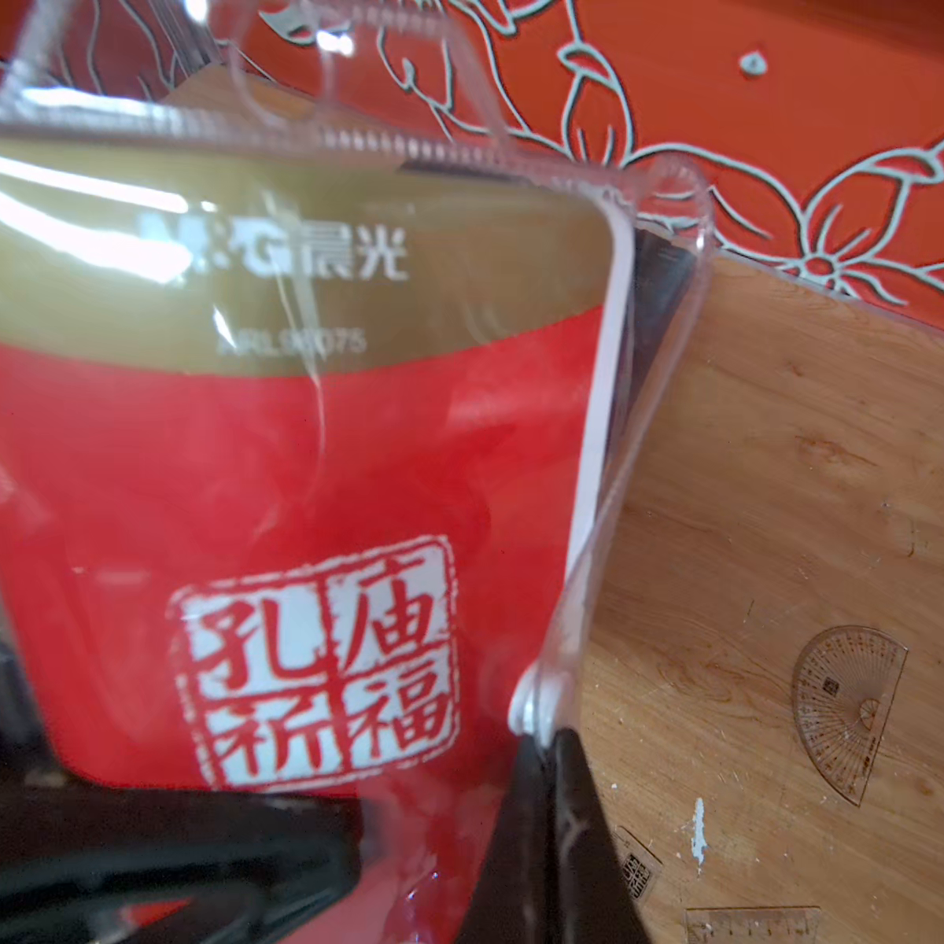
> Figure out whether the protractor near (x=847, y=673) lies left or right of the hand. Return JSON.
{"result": "right"}
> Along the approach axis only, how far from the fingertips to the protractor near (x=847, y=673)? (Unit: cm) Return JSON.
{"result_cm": 18.1}
